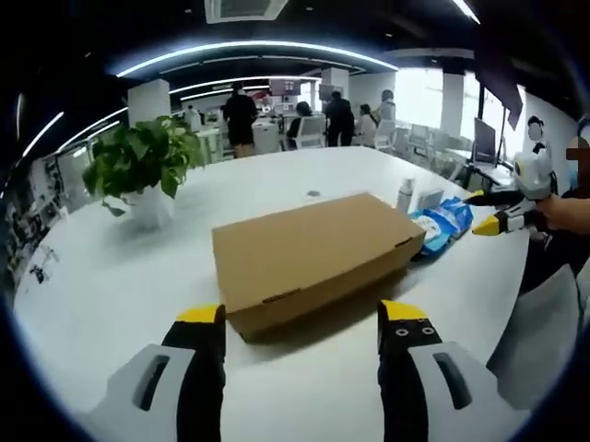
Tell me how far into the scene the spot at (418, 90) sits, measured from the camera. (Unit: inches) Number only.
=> 145.8
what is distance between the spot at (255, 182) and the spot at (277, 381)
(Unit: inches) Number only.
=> 24.0
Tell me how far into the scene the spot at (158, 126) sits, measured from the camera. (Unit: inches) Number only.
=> 12.1
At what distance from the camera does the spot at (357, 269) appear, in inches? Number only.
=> 8.4
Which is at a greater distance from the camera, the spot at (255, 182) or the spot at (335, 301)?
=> spot at (255, 182)
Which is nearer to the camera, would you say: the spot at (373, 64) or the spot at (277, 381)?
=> spot at (277, 381)
